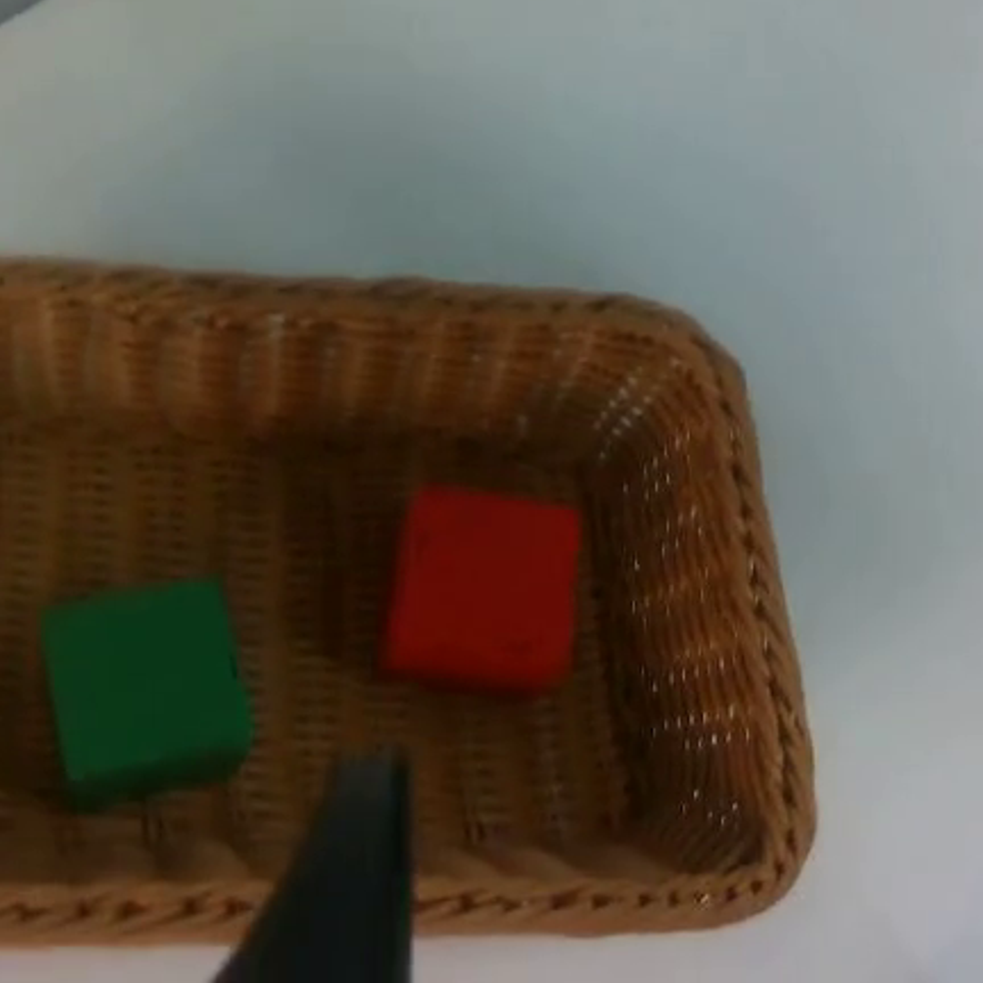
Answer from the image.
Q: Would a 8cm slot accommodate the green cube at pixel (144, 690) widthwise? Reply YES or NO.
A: YES.
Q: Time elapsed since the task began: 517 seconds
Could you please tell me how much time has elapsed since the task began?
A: 517 seconds
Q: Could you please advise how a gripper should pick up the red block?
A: Grip it gently by opposite sides
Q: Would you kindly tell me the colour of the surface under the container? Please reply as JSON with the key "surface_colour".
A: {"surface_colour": "white"}
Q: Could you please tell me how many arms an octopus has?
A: Eight arms
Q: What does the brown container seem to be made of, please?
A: Woven wicker or rattan-like material
